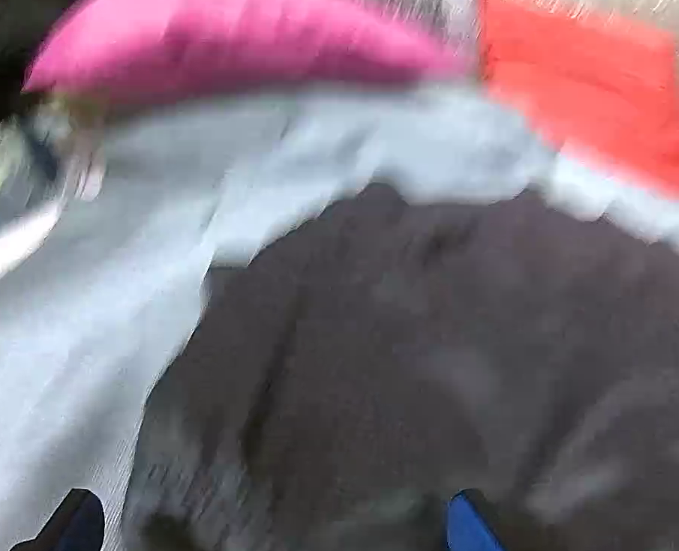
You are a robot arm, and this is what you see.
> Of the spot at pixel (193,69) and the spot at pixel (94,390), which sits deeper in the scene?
The spot at pixel (193,69).
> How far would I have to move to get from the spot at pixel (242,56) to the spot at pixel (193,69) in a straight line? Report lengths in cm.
4.5 centimetres.
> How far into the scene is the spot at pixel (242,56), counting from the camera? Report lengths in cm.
36.9 centimetres.
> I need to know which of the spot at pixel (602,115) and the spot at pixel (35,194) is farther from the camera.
The spot at pixel (602,115).
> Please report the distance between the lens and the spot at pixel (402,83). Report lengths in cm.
46.3 centimetres.
